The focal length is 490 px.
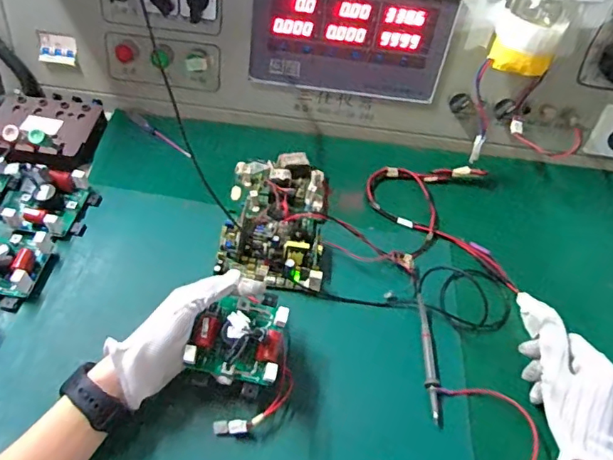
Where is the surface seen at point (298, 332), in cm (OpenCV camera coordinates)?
(-0.9, 11.0, 53.0)

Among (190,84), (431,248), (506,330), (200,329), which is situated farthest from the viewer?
(190,84)

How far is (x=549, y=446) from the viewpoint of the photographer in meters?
0.478

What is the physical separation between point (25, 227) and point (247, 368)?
0.338 m

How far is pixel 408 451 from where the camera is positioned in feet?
1.549

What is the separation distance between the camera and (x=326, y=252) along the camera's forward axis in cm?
60.4

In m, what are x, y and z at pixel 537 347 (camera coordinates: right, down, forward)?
(0.231, 0.118, 0.514)

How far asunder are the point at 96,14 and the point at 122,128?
153mm

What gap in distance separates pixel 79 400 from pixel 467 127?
59.5 centimetres

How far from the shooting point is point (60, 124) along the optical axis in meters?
0.680

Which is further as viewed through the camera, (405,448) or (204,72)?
(204,72)

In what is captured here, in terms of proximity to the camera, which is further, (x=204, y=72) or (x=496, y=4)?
(x=204, y=72)

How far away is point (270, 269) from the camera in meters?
0.572

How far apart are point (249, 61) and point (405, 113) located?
0.762 ft

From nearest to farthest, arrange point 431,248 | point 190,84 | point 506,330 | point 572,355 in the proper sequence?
point 572,355, point 506,330, point 431,248, point 190,84

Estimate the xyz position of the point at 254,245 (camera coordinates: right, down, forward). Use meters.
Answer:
(-0.062, 0.018, 0.578)

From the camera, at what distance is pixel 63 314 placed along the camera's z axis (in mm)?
522

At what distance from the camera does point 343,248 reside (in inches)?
23.63

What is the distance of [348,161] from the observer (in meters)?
0.752

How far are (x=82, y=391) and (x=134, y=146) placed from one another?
14.75 inches

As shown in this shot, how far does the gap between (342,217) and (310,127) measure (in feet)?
0.477

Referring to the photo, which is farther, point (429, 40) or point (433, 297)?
point (429, 40)

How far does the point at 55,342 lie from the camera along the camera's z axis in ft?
1.636
